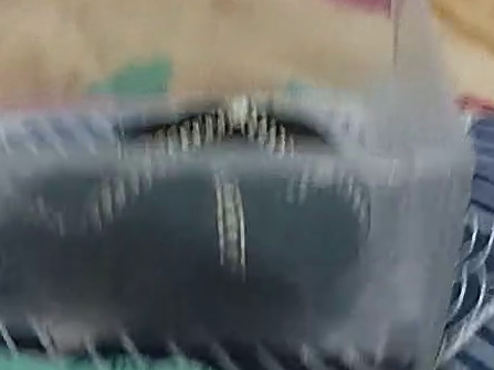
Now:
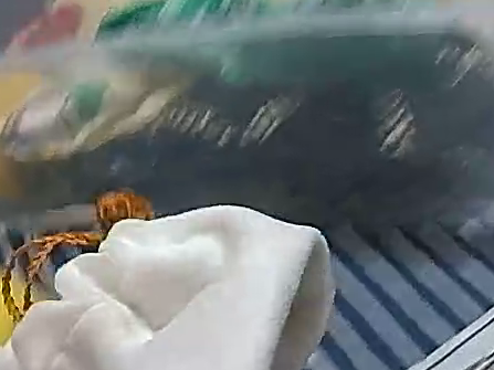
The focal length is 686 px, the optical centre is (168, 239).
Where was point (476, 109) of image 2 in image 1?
[314, 238]
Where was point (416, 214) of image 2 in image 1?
[248, 331]
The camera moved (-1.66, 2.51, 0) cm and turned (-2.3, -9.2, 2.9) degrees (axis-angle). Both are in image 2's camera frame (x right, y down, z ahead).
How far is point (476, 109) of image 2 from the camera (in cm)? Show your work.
Match in image 1: (314, 238)
Lens distortion: too large to triangulate
Estimated depth ≈ 15.3 cm
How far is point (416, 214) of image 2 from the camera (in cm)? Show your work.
Match in image 1: (248, 331)
Lens distortion: too large to triangulate
Estimated depth ≈ 18.6 cm
